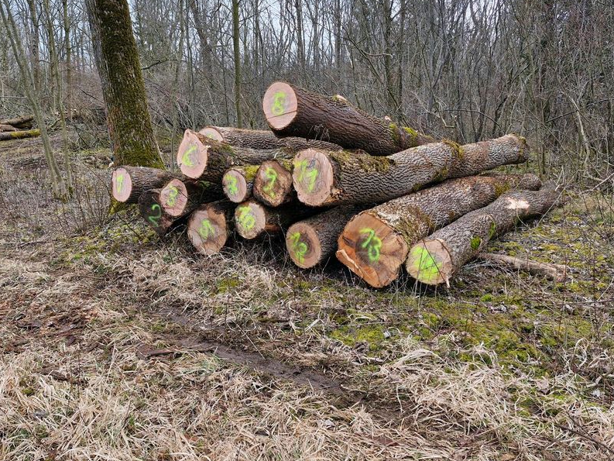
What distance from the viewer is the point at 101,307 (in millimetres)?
3725

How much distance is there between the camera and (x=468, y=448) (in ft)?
7.05

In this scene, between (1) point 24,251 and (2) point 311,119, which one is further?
(1) point 24,251

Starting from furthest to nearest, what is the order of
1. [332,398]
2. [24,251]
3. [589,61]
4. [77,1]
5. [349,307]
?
[77,1]
[589,61]
[24,251]
[349,307]
[332,398]

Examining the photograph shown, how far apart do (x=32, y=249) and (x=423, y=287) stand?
496cm

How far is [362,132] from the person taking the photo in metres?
5.17

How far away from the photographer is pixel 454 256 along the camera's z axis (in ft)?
12.3

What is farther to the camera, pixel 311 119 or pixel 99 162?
pixel 99 162

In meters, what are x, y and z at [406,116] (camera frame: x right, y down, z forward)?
(2.22, -2.53, 9.46)

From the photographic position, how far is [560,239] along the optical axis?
16.4 feet

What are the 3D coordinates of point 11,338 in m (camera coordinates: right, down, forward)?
(-2.27, 0.83, 3.25)

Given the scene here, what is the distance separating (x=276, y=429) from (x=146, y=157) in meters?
4.91

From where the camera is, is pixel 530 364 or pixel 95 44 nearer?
pixel 530 364

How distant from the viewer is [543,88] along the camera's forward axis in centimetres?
807

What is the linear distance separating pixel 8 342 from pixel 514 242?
5098mm

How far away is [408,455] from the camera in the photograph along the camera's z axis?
2113 millimetres

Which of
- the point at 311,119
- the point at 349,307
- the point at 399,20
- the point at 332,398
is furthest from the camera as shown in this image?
the point at 399,20

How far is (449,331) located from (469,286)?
936mm

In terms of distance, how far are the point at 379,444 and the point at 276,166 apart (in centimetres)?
273

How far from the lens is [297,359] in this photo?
2.97 meters

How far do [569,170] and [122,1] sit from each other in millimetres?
6581

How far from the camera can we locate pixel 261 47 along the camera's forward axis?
14239 mm

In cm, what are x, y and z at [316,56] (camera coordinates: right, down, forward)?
(29, -539, 1318)
